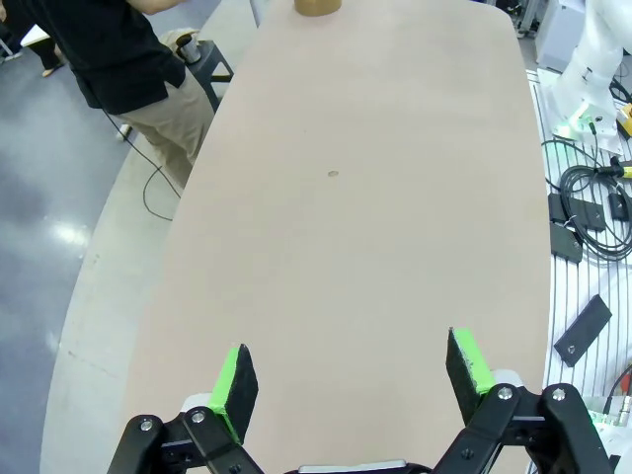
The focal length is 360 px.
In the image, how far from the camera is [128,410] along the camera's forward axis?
44.8 centimetres

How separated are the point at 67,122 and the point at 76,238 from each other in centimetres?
102.1

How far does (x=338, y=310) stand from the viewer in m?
0.474

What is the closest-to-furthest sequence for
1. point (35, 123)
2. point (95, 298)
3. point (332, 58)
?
point (332, 58)
point (95, 298)
point (35, 123)

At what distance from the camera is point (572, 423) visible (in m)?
0.068

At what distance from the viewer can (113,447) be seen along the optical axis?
1.222 m

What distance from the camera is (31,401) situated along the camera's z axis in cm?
133.3

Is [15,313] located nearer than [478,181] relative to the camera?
No

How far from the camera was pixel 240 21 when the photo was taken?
6.669 ft

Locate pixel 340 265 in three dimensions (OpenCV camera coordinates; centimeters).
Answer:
(3.7, 3.4, 49.6)

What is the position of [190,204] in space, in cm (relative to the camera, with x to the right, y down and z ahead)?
(-20.2, -5.8, 55.9)

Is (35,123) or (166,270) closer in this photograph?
(166,270)

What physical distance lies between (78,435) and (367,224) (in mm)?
1699

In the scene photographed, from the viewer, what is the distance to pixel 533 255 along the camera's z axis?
18.40 inches

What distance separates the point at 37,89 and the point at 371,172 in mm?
3376

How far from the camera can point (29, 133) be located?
208.3 centimetres

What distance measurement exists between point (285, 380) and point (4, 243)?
2393 mm
